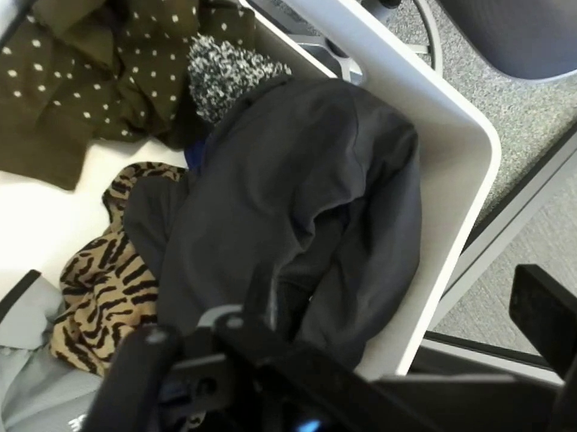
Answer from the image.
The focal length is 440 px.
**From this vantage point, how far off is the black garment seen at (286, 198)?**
27 centimeters

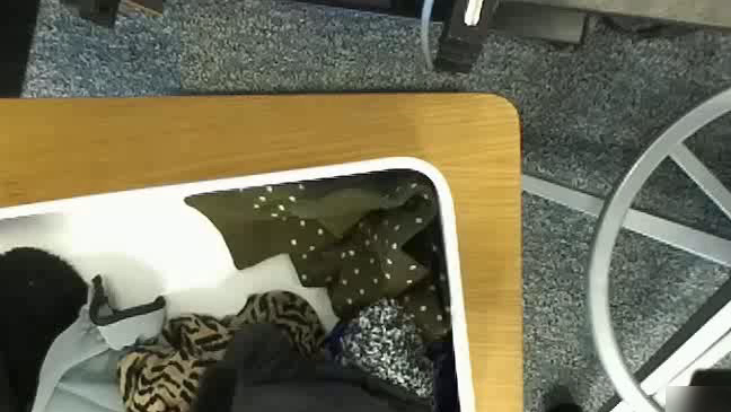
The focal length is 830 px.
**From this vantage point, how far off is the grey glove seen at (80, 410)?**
57 centimeters

